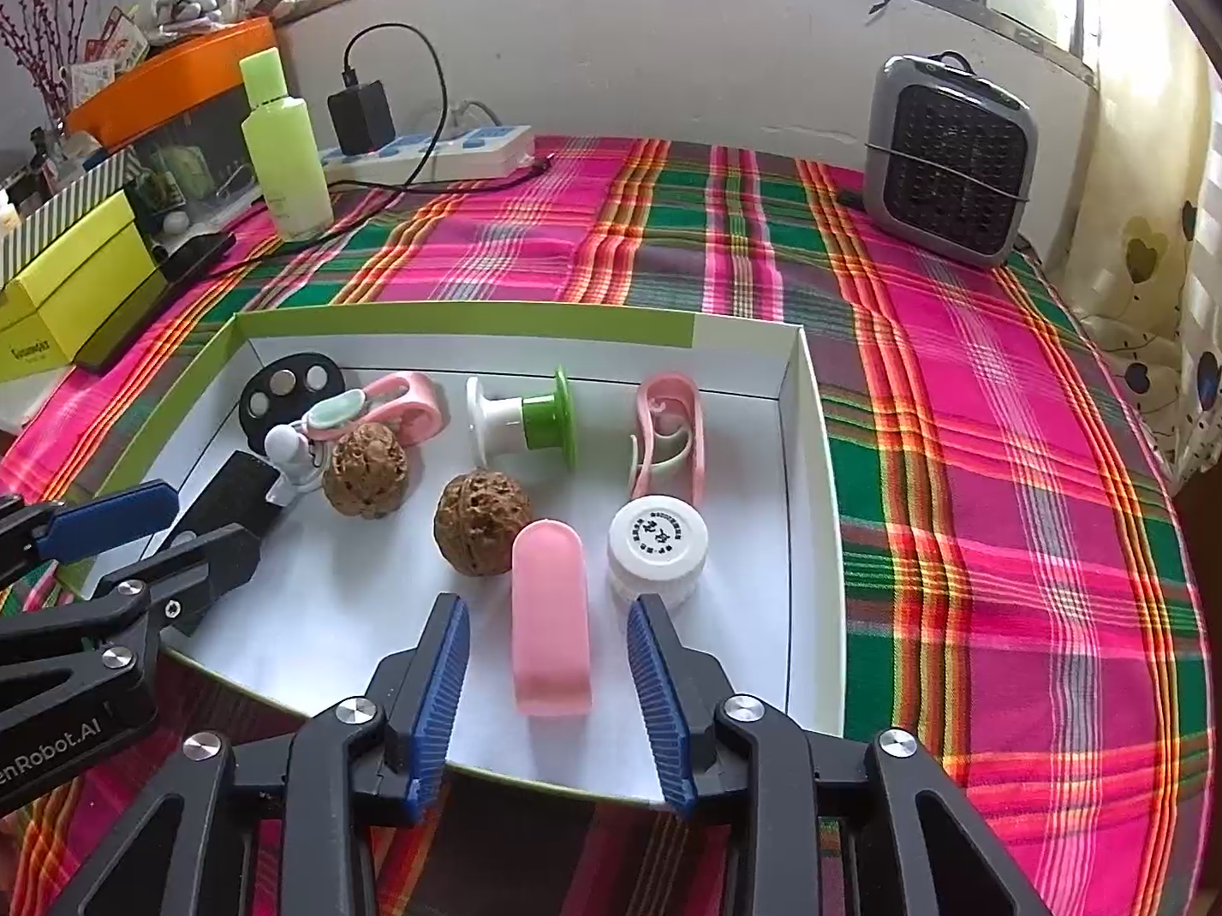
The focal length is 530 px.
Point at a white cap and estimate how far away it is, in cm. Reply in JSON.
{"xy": [656, 542], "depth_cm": 13.3}
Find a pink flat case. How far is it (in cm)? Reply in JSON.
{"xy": [549, 618], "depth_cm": 11.9}
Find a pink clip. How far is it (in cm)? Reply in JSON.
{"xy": [670, 435], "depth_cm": 15.9}
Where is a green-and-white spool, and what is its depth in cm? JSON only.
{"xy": [526, 416], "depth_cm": 15.7}
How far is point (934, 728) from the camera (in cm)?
10.6
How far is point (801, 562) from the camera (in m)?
0.135
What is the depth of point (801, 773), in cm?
6.2
